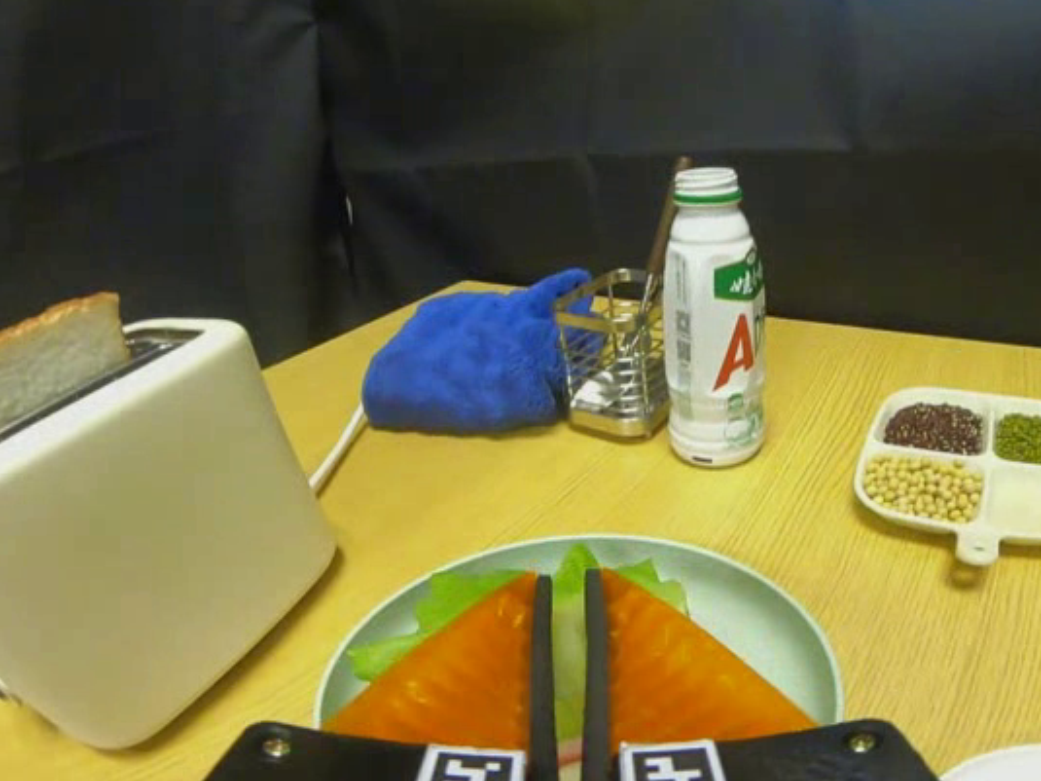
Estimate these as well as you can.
(1) Does the white bottle have a width larger than 3 centimetres?
Solution: Yes
(2) Quick check: how far is the blue oven mitt at pixel (466, 376) from the white bottle at pixel (717, 269)? (in centimeters)
Solution: Around 21.2 centimetres
